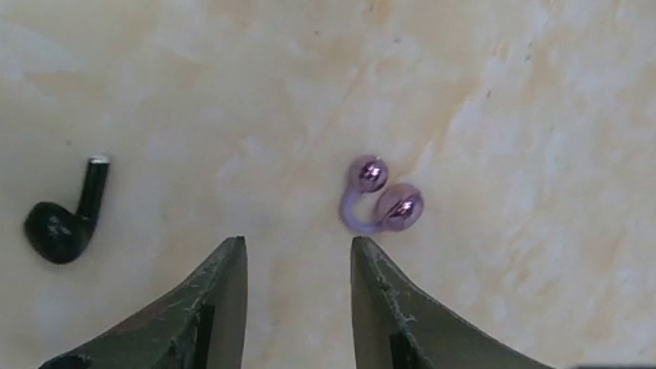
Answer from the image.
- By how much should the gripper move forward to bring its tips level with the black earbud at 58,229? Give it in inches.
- 0.5 inches
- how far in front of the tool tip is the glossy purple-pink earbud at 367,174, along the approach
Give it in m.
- 0.055 metres
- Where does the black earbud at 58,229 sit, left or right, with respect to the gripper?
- left
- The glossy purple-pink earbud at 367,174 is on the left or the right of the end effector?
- right
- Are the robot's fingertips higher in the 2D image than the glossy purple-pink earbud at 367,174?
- no
